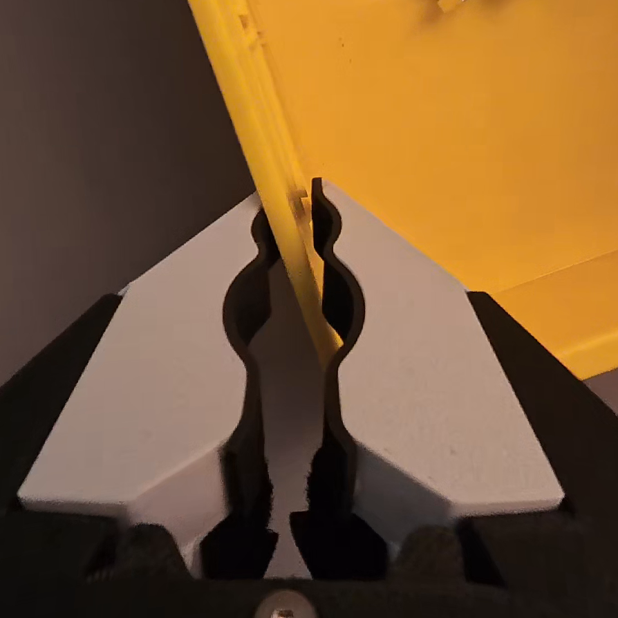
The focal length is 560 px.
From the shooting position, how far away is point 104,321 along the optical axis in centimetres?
9.1

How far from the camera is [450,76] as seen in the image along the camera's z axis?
199mm

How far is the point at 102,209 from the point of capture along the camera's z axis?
21.1 centimetres

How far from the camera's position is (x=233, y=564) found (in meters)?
0.270

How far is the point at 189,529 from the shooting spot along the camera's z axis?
0.075 metres

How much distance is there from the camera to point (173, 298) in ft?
0.313

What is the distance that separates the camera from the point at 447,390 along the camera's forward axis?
80mm

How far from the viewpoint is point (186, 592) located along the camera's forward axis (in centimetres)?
5.7

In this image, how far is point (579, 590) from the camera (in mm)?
61
